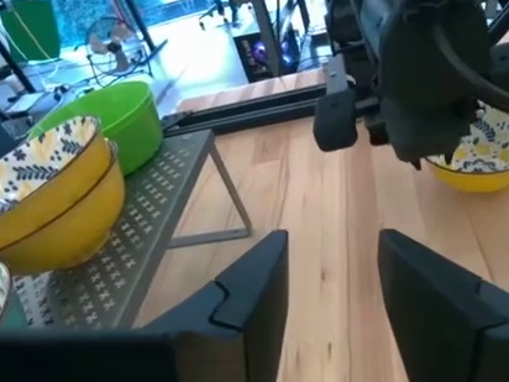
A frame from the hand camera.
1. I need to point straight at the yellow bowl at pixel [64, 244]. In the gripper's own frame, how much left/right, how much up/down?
left 15.2 cm, down 6.3 cm
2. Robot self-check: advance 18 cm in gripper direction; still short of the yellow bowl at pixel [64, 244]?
no
